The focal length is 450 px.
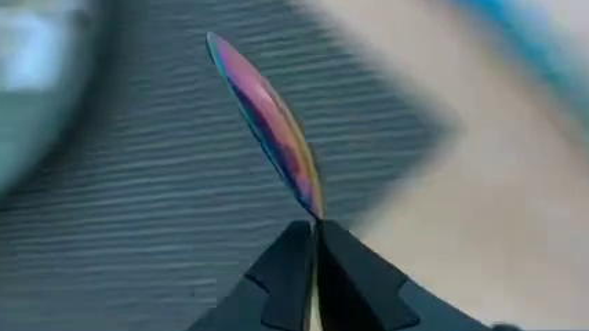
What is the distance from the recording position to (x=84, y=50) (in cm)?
23.4

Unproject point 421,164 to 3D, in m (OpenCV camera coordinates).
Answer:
(0.052, 0.000, 0.185)

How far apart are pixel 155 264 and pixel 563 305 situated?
17.9 centimetres

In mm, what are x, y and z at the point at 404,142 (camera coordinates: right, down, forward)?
(46, -9, 187)

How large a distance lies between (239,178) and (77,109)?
0.332 ft

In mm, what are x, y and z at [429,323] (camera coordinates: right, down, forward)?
(18, 21, 60)

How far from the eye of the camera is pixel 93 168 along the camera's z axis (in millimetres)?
232

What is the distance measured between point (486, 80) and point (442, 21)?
3.0cm

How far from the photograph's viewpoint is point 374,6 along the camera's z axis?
192mm

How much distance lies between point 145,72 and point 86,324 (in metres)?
0.136

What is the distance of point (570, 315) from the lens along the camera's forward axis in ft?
0.553

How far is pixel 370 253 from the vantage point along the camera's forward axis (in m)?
0.085

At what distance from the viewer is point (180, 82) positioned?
0.218 m

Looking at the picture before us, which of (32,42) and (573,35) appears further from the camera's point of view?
(32,42)

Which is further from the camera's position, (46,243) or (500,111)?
(46,243)

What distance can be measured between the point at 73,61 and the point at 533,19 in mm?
219

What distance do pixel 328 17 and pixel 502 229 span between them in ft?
0.376

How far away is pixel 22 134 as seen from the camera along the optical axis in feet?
0.772

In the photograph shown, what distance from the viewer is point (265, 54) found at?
206 mm

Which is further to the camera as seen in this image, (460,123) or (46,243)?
(46,243)

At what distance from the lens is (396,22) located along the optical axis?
189 millimetres
